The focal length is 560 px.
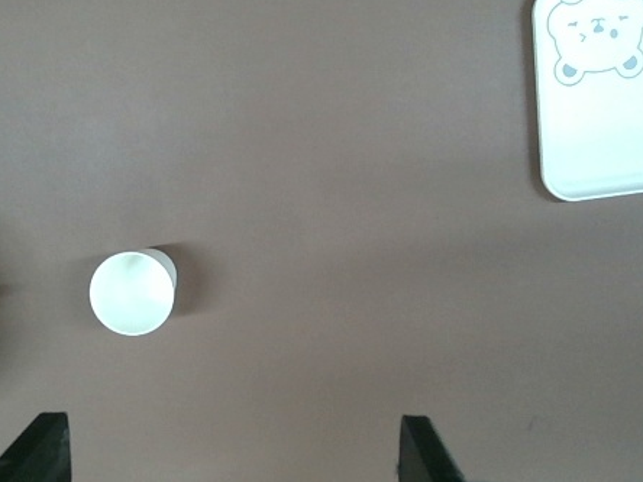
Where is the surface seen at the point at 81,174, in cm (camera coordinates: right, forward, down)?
(-24.5, 55.2, -6.8)

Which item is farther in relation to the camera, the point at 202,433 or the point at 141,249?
the point at 202,433

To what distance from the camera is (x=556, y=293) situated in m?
0.626

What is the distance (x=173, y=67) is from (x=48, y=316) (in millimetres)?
291

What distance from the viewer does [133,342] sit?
22.99 inches

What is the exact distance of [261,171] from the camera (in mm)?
572

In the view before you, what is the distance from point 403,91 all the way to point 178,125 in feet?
0.753

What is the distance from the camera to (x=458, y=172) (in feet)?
1.950

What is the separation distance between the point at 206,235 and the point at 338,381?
213 mm

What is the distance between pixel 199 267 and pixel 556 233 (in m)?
0.379

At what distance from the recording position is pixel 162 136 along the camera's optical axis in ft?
1.821

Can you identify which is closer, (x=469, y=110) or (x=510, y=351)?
(x=469, y=110)

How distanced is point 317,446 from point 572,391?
11.32 inches

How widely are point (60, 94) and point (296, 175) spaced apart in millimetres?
251

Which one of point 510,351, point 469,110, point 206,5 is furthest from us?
point 510,351

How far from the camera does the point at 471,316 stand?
0.619m

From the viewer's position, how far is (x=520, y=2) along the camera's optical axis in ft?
1.886

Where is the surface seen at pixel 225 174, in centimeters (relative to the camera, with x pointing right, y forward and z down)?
(-9.9, 56.8, -6.8)

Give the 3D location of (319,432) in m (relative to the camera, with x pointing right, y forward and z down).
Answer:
(-0.004, 0.621, 0.210)

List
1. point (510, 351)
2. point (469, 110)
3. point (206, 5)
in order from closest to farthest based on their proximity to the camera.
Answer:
1. point (206, 5)
2. point (469, 110)
3. point (510, 351)

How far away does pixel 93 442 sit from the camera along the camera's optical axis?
59.5 centimetres

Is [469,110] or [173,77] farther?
[469,110]

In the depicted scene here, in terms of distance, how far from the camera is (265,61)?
1.821 feet
